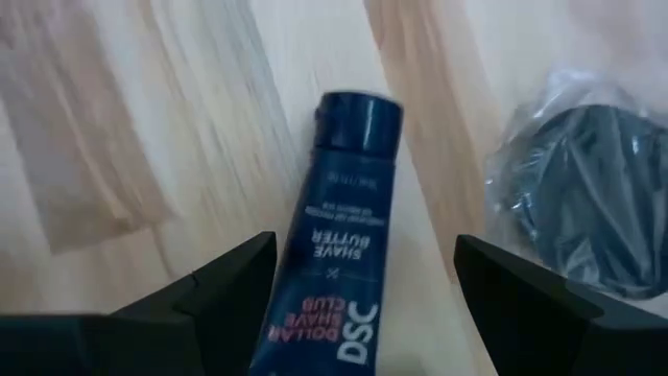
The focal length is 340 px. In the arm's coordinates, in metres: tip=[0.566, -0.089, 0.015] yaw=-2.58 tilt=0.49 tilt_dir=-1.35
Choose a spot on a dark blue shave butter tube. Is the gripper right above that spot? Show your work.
Dark blue shave butter tube: pixel (318, 334)
Going straight down, the gripper lands at: (367, 247)
Gap right in the image ≈ -0.017 m
Gap up in the image ≈ -0.023 m
Image right, in the arm's axes = (cos(yaw), sin(yaw)) = (cos(-2.58), sin(-2.58)) = (-0.846, -0.533)
Image up, in the arm's axes = (-sin(yaw), cos(yaw)) = (0.533, -0.846)
Move = gap right × image right + gap up × image up = -0.017 × (-0.846, -0.533) + (-0.023) × (0.533, -0.846) = (0.002, 0.029) m
Goal = tip + move = (0.566, -0.089) + (0.002, 0.029) = (0.568, -0.060) m
Distance to move = √(0.002² + 0.029²) = 0.029 m
Lined up (within 0.02 m)? 0.029 ≥ 0.02, so no
